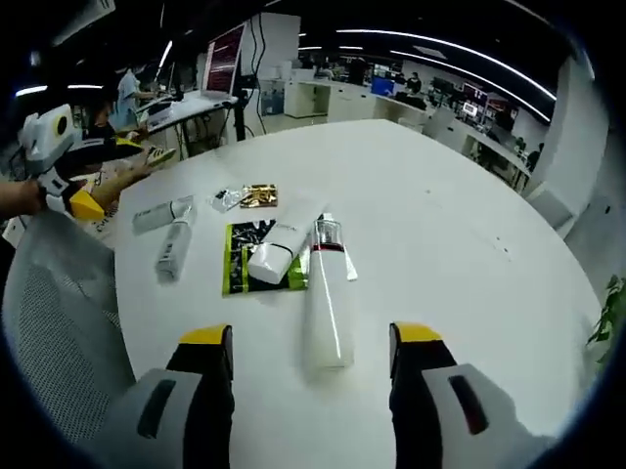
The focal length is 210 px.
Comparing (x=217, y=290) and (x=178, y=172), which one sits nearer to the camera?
(x=217, y=290)

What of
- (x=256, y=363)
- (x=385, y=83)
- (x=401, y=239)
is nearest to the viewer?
(x=256, y=363)

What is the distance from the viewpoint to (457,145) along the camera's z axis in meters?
1.58

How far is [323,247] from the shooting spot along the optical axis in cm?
22.3

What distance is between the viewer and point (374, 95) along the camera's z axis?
2.06 meters

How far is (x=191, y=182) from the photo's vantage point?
38.9 cm

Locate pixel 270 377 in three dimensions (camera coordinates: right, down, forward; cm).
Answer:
(-3.7, 13.3, 15.8)

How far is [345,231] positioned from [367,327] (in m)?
0.15

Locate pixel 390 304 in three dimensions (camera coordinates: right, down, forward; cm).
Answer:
(9.4, 8.1, 22.0)

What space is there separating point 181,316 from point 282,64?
13.650 feet

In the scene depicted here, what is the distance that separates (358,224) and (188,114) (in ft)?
1.67

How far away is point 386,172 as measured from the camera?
1.490 ft

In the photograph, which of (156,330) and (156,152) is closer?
(156,330)

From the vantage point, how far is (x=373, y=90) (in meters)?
2.14

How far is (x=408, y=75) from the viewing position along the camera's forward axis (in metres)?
3.89

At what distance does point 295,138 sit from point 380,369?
0.61m

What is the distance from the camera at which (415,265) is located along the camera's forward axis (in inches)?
10.35

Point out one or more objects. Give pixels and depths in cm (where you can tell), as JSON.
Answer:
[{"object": "red band", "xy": [328, 247]}, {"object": "dark green-edged sachet", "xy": [238, 269], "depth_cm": 24.1}, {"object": "white table", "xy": [460, 244], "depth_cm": 29.6}, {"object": "gold wrapper", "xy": [258, 195], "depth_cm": 35.1}]
